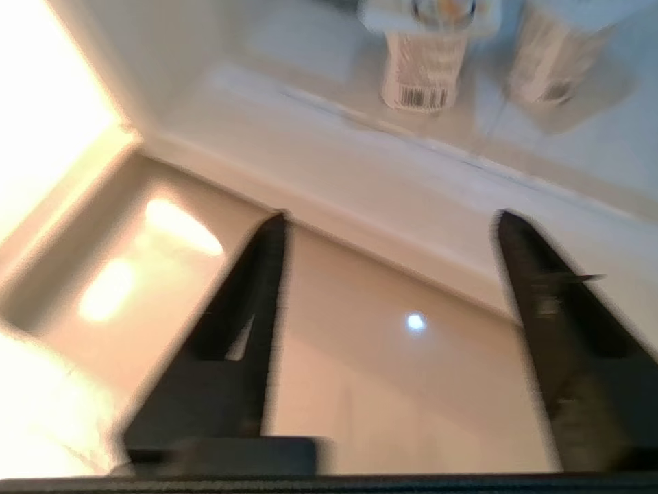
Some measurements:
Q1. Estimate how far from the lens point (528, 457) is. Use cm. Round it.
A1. 22 centimetres

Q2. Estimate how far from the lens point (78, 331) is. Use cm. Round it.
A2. 28 centimetres

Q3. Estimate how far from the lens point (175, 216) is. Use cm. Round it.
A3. 31 centimetres

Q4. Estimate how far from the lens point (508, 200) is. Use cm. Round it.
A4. 23 centimetres

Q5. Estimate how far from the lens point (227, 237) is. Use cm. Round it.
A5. 30 centimetres

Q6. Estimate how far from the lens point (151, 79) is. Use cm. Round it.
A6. 25 centimetres

